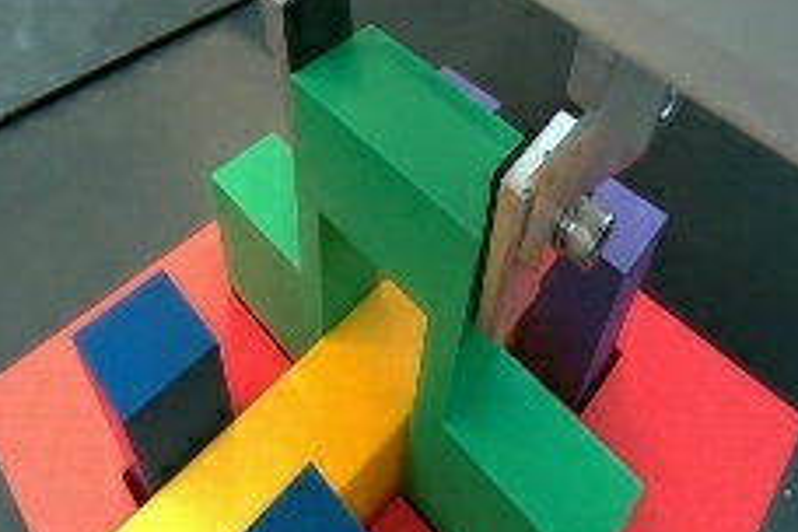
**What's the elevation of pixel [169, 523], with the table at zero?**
8.1 cm.

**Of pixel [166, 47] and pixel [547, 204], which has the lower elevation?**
Pixel [166, 47].

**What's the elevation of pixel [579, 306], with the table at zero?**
8.9 cm.

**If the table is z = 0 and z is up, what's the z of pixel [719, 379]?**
5.4 cm.

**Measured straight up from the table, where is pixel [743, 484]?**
5.4 cm.

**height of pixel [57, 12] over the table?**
3.2 cm.

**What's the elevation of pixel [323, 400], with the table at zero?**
8.1 cm.

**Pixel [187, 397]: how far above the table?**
10.0 cm.

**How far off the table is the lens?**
22.8 cm.

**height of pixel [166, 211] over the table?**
0.0 cm.

